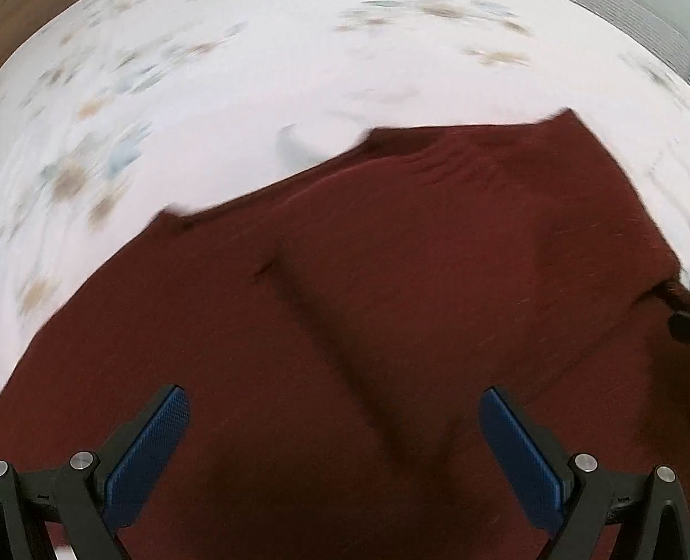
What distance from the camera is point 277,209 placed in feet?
0.72

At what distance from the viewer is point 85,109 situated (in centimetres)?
38.1

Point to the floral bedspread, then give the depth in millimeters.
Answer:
(217, 77), 334 millimeters

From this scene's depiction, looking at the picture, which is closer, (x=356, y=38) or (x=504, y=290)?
(x=504, y=290)

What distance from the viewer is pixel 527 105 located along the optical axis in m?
0.26

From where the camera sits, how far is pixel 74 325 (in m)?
0.19

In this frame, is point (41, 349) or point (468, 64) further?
point (468, 64)

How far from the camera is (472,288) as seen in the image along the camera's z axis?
0.18 m

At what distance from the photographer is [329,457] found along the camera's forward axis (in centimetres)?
15.2

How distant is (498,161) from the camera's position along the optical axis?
21.7cm

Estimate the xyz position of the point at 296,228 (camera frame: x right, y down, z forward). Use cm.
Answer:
(-3.0, -3.2, 21.0)

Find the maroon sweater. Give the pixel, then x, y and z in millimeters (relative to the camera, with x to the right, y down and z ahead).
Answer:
(385, 301), at (22, 12, 186)

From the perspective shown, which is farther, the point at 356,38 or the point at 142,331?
the point at 356,38

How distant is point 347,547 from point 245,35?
573 millimetres

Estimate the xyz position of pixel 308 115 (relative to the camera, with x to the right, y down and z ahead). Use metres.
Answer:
(-0.030, -0.143, 0.272)

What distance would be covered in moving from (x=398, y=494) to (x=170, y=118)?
0.39 metres

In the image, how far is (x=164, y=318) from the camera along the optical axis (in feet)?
0.63

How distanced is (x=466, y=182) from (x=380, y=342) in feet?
0.40

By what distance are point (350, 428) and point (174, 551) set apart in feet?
0.42
